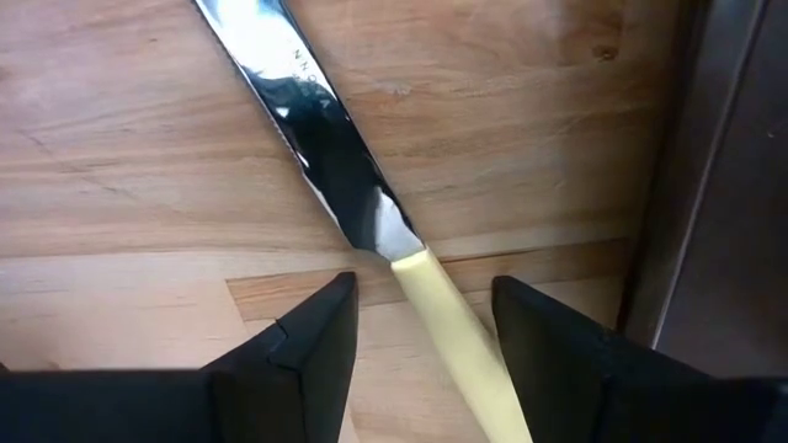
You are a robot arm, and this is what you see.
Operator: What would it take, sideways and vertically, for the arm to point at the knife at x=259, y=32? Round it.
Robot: left: 4 cm, then up: 6 cm
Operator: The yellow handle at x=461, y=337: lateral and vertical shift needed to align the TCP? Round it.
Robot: right: 1 cm, then down: 1 cm
